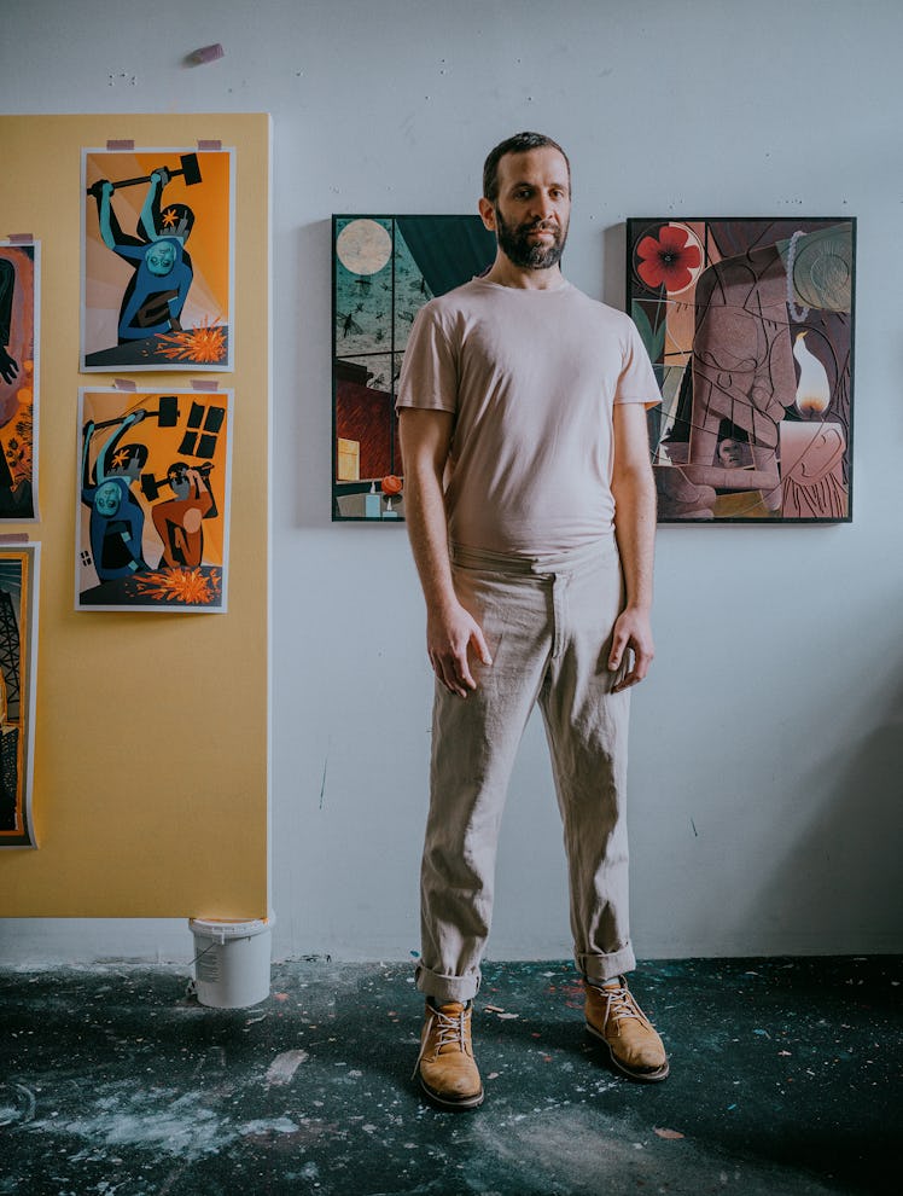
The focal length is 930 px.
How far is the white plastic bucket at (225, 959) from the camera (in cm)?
189.7
